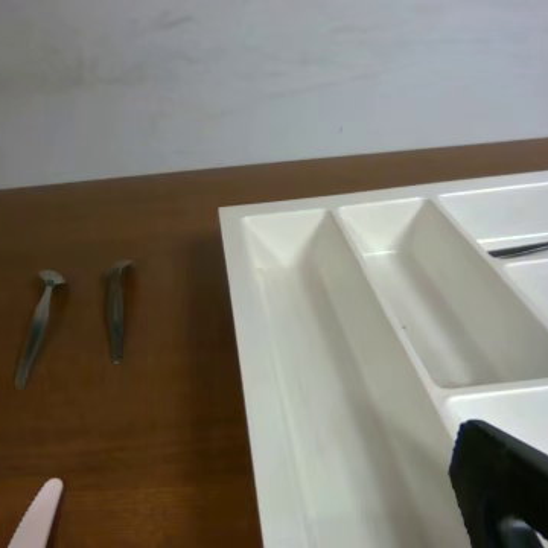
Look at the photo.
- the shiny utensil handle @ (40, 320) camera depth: 39 centimetres.
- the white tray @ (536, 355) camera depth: 28 centimetres.
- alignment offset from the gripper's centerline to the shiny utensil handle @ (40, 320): 14 centimetres left / 13 centimetres down.
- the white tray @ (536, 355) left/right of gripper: Right.
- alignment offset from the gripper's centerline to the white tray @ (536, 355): 18 centimetres right / 9 centimetres down.
